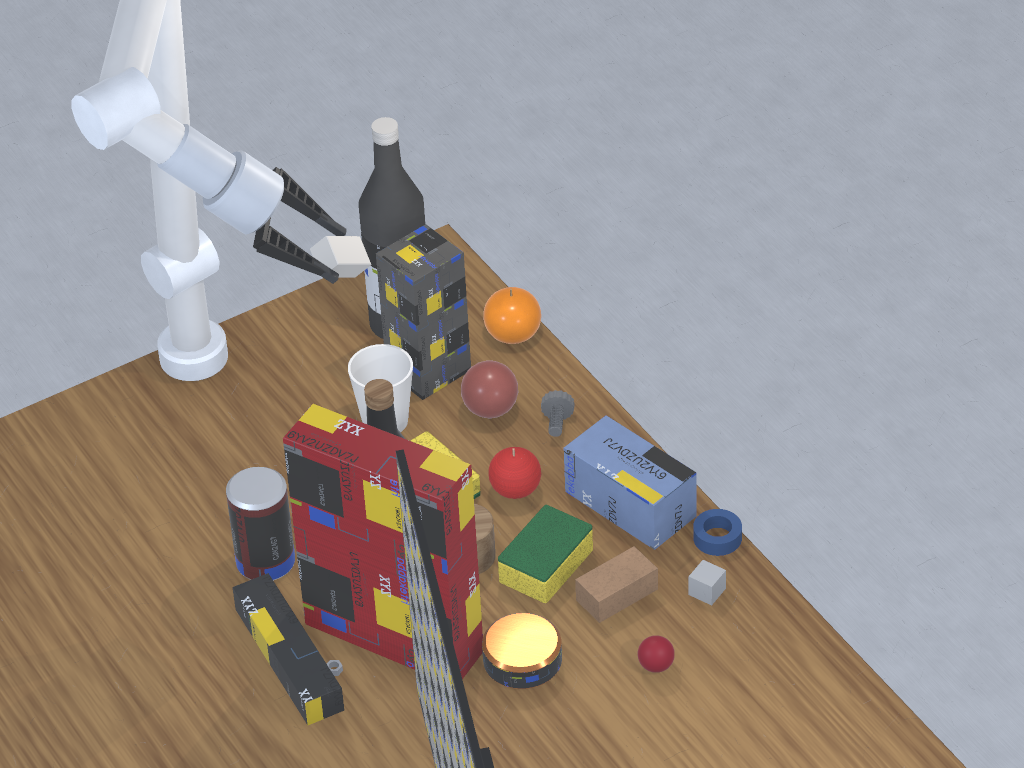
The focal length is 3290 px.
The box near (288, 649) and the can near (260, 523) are 15 centimeters apart.
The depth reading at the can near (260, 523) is 358 centimeters.
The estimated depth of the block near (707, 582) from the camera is 358 centimeters.
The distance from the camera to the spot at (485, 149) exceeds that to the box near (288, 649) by 196 centimeters.
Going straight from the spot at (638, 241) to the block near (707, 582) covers 178 centimeters.
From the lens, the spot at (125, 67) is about 335 centimeters away.
